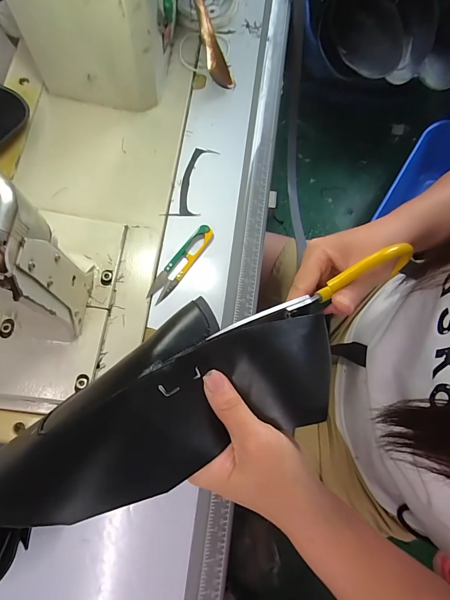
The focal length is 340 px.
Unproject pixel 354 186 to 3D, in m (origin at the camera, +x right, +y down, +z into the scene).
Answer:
(0.484, -0.421, 1.268)

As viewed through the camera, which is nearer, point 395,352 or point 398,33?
point 395,352

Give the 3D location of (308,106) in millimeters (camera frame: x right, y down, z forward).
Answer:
(293, -682, 1201)

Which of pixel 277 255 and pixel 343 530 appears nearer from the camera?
pixel 343 530

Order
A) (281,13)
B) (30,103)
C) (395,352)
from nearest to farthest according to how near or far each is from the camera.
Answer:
(395,352) < (30,103) < (281,13)

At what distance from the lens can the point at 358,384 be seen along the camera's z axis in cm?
39.5

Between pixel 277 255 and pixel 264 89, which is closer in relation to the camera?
pixel 264 89

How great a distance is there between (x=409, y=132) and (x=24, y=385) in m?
1.484

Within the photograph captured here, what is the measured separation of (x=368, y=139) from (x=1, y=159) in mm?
1293

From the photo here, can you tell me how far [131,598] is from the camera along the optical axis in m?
0.304

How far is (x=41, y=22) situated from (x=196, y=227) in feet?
0.797

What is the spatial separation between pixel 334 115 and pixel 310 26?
0.345 m

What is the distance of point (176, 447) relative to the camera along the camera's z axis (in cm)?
19.9

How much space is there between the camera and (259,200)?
16.57 inches

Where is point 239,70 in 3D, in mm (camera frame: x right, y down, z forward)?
(19, -305, 454)

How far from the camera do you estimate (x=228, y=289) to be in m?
0.385

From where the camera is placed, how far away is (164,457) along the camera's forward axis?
0.636 feet

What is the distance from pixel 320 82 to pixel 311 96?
0.051 metres

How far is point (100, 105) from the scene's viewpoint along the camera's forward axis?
0.420 meters

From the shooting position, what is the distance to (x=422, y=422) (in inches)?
9.85

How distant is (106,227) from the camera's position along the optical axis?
1.258 ft

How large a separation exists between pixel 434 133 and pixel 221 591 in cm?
131.1

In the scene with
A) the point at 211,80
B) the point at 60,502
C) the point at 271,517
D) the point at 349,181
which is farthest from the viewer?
the point at 349,181
